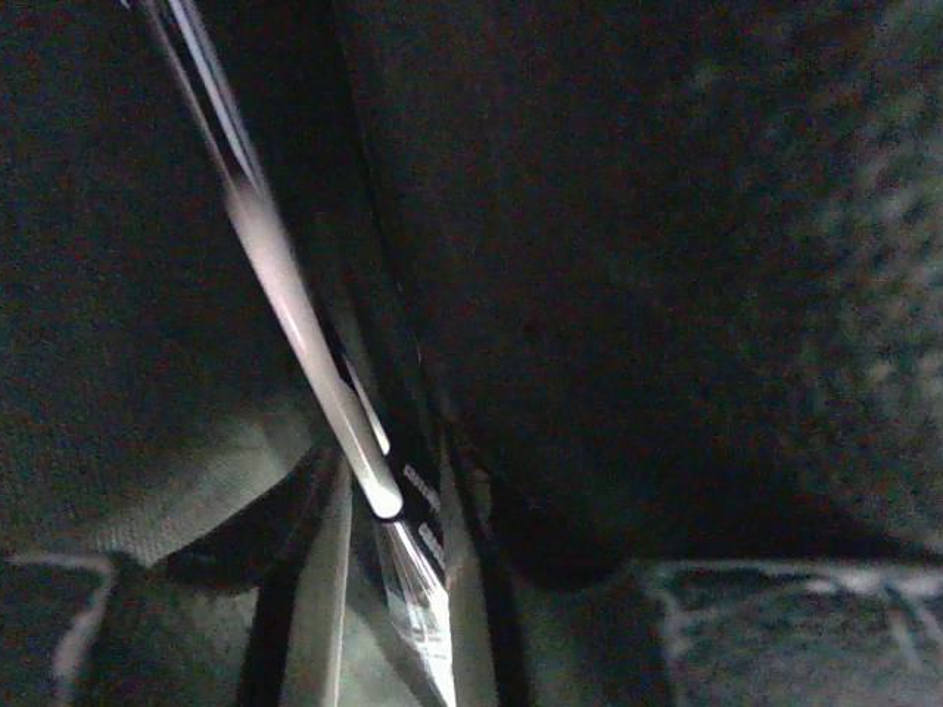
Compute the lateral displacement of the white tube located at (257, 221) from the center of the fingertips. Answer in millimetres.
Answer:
Seen from the wrist camera, the white tube located at (257, 221) is offset from the fingertips by 27 millimetres left.
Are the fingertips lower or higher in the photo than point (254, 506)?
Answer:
The fingertips are higher in the photo.
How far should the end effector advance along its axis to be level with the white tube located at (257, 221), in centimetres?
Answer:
Depth-wise, along the approach, the white tube located at (257, 221) lies in front of the fingers by 2 centimetres.
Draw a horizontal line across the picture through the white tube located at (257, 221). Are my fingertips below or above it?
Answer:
In the picture, the fingertips are below the white tube located at (257, 221).
